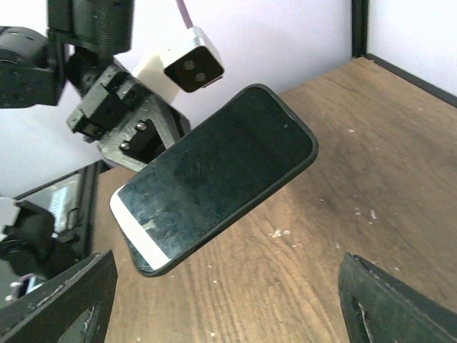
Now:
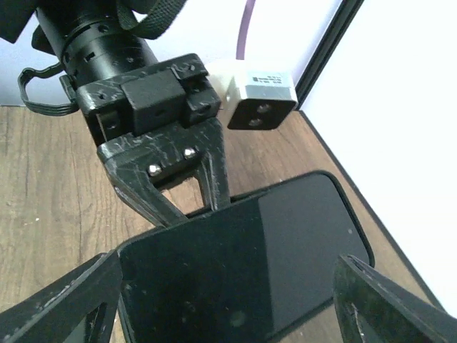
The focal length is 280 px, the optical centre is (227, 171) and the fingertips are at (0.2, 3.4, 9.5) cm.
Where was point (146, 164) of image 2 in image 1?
[119, 144]
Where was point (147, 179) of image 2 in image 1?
[122, 152]
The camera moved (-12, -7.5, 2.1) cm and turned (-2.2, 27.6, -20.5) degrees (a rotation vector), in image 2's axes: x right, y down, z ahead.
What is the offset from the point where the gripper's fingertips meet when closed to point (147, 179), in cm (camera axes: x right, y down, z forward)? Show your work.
Same point in image 1: (122, 152)
Lens distortion: small
Corrected for the turn = (122, 152) rotated by (2.2, -27.6, 20.5) degrees = (-59, 52)
Parallax in x = -59 - 147 = -206 px
Pixels from centre = -59 - 227 = -286 px
Depth = (focal length * move right - pixels from centre * move ahead) / parallax = (280 * (-12) - (-286) * 2.1) / (-206) = (-3360 - (-600.6)) / (-206) = -2759.4 / (-206) = 13.4 cm
Right of the camera = (x - centre x) * depth / focal length = (147 - 227) * 13.4 / 280 = -3.8 cm
Down from the camera = (y - centre y) * depth / focal length = (179 - 171) * 13.4 / 280 = 0.4 cm
Offset = (right, down, depth) - fingertips = (-3.8, 0.4, 13.4) - (0.2, 3.4, 9.5) = (-4.0, -3.0, 3.9) cm
Would the fingertips close on that exact spot? no
